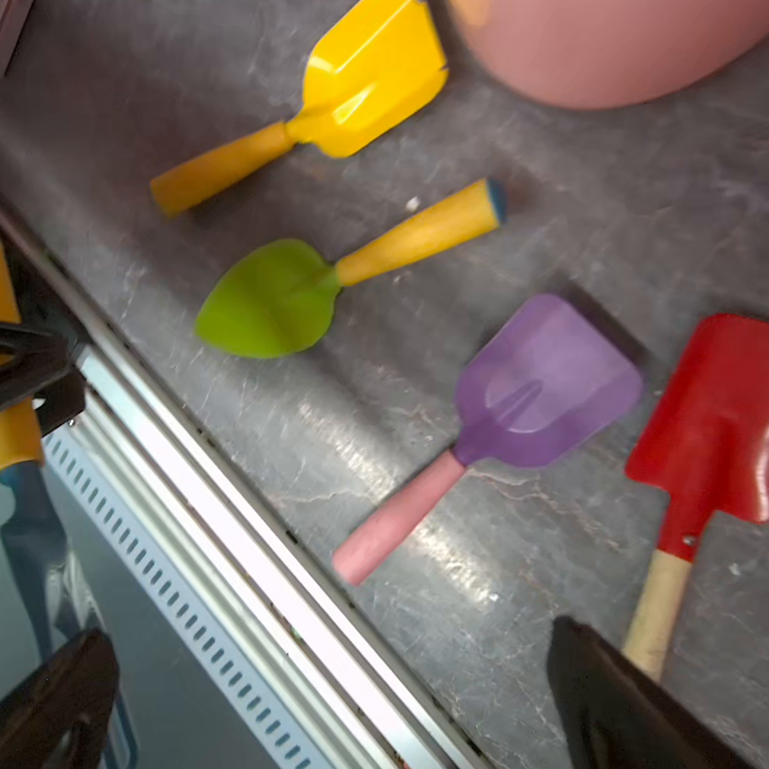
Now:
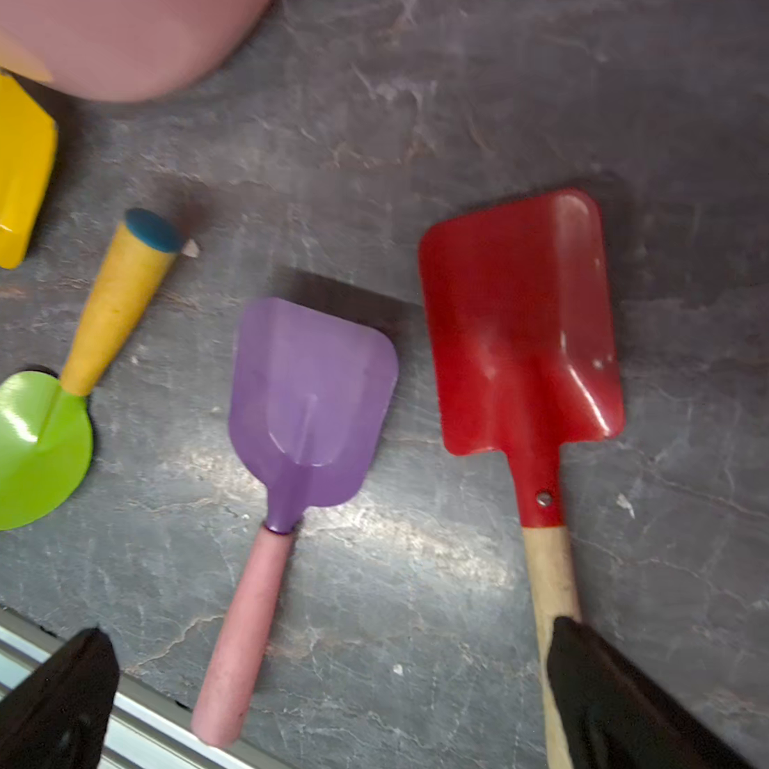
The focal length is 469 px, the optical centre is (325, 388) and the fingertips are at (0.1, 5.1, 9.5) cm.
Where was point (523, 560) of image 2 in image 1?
[639, 571]
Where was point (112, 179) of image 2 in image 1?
[454, 129]
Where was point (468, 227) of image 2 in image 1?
[744, 327]
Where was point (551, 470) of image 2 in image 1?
[700, 523]
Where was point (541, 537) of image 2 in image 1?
[673, 563]
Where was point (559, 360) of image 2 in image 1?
[751, 454]
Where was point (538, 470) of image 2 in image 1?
[691, 519]
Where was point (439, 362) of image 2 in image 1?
[659, 410]
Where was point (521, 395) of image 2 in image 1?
[707, 463]
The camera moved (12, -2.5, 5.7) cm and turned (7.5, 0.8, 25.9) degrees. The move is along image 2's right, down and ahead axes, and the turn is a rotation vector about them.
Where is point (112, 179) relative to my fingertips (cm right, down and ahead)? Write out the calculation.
In image 1: (454, 129)
Lens distortion: small
With the camera's turn undone = (454, 129) rotated by (-7.5, -0.8, -25.9) degrees = (335, 177)
Disparity in x = 335 − 112 = 223 px
Pixels from centre = 335 − 325 = 10 px
Depth = (focal length × move right − pixels from centre × move ahead) ÷ disparity = (469 × 12 − 10 × 5.7) ÷ 223 = (5628 − 57) ÷ 223 = 5571 ÷ 223 = 25.0 cm
Right of the camera ≈ -11.4 cm
Down from the camera ≈ -10.4 cm
Offset = (right, down, depth) − fingertips = (-11.4, -10.4, 25.0) − (0.1, 5.1, 9.5) = (-11.5, -15.5, 15.5) cm
Between the fingers? no
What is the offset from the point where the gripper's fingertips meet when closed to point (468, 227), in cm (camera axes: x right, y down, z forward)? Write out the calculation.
In image 1: (744, 327)
Lens distortion: small
With the camera's turn undone = (744, 327) rotated by (-7.5, -0.8, -25.9) degrees = (667, 220)
Disparity in x = 667 − 468 = 199 px
Pixels from centre = 667 − 325 = 342 px
Depth = (focal length × move right − pixels from centre × move ahead) ÷ disparity = (469 × 12 − 342 × 5.7) ÷ 199 = (5628 − 1949.4) ÷ 199 = 3678.6 ÷ 199 = 18.5 cm
Right of the camera ≈ 5.6 cm
Down from the camera ≈ -5.9 cm
Offset = (right, down, depth) − fingertips = (5.6, -5.9, 18.5) − (0.1, 5.1, 9.5) = (5.5, -11.0, 9.0) cm
Between the fingers? no
